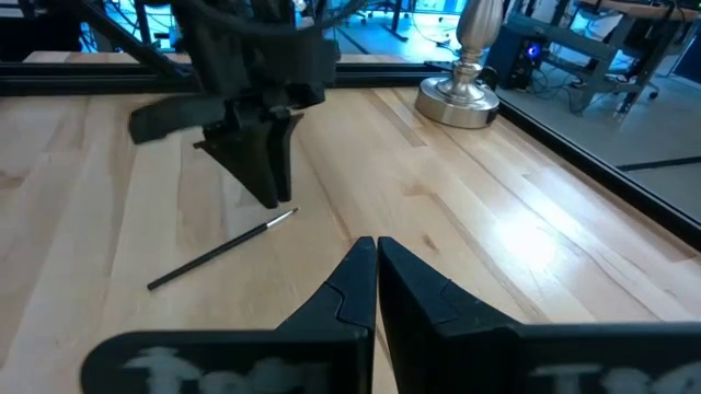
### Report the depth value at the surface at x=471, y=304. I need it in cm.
6.5

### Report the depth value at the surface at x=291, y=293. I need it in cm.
26.7

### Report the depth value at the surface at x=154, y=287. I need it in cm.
25.8

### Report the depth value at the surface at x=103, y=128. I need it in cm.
42.4

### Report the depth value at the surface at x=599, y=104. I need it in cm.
318.4

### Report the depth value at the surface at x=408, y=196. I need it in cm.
38.1

